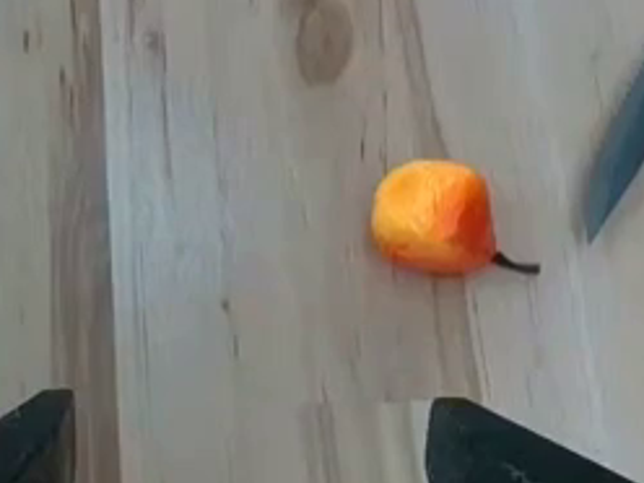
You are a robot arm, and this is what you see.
Prompt: Quick one: depth of the surface at (575,112)?
Response: Around 27.0 centimeters.

Prompt: Quick one: depth of the surface at (50,447)?
Response: Around 8.5 centimeters.

Prompt: Quick one: depth of the surface at (292,175)?
Response: Around 24.5 centimeters.

Prompt: Quick one: depth of the surface at (203,40)?
Response: Around 25.1 centimeters.

Prompt: Quick one: depth of the surface at (120,97)?
Response: Around 24.0 centimeters.

Prompt: Quick one: depth of the surface at (279,115)?
Response: Around 24.9 centimeters.

